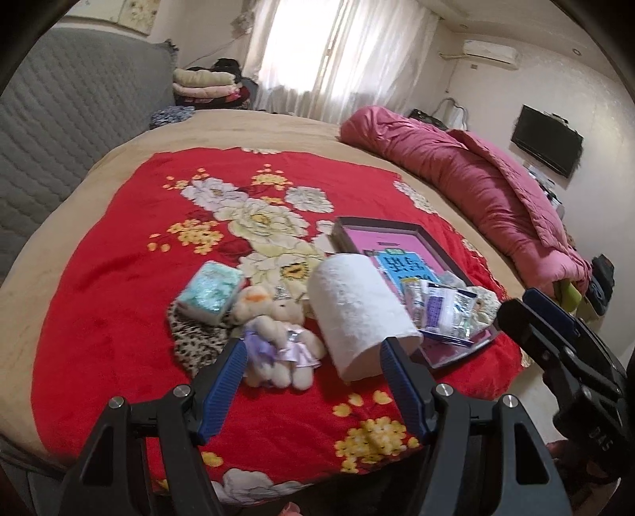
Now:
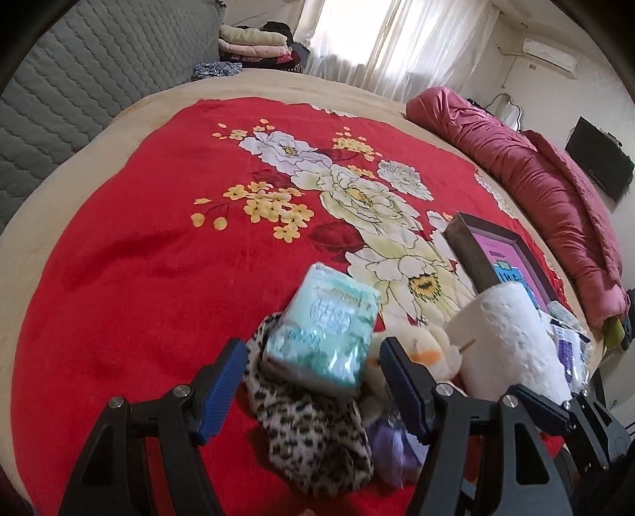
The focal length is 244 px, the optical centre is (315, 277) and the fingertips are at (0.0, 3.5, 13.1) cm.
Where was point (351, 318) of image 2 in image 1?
[218, 283]
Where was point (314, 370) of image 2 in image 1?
[194, 305]
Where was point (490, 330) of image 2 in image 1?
[321, 286]
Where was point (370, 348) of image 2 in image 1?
[229, 297]
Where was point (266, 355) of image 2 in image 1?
[176, 301]
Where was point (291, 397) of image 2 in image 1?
[190, 325]
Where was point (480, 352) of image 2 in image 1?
[317, 301]
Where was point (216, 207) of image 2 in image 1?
[162, 238]
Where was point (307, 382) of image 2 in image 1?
[193, 312]
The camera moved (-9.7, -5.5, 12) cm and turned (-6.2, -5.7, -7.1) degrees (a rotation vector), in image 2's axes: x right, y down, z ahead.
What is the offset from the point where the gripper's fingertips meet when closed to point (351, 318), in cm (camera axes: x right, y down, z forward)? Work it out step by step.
Same point in image 1: (218, 283)
Lens distortion: too large to triangulate
Estimated depth ≈ 13.6 cm
Right of the camera = (x − centre x) × depth ÷ focal length = (351 − 315) × 13.6 ÷ 244 = 2.0 cm
Down from the camera = (y − centre y) × depth ÷ focal length = (318 − 277) × 13.6 ÷ 244 = 2.3 cm
Offset = (right, down, depth) − fingertips = (2.0, 2.3, 13.6) − (0.0, 3.5, 13.1) = (2.0, -1.2, 0.5) cm
Would the fingertips close on that exact spot? maybe
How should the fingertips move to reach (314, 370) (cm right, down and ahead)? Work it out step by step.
Same point in image 1: (194, 305)
Lens distortion: small
With the camera's turn undone = (194, 305) rotated by (6.2, 5.7, 7.1) degrees = (222, 265)
Disparity in y = 265 − 370 = -105 px
Pixels from centre = 265 − 277 = -12 px
Depth = (focal length × move down − pixels from centre × move ahead) ÷ disparity = (244 × (-5.5) − (-12) × 12) ÷ (-105) = (-1342 − (-144)) ÷ (-105) = -1198 ÷ (-105) = 11.4 cm
Right of the camera ≈ 0.0 cm
Down from the camera ≈ 4.6 cm
Offset = (right, down, depth) − fingertips = (0.0, 4.6, 11.4) − (0.0, 3.5, 13.1) = (0.0, 1.1, -1.7) cm
Would the fingertips close on that exact spot? yes
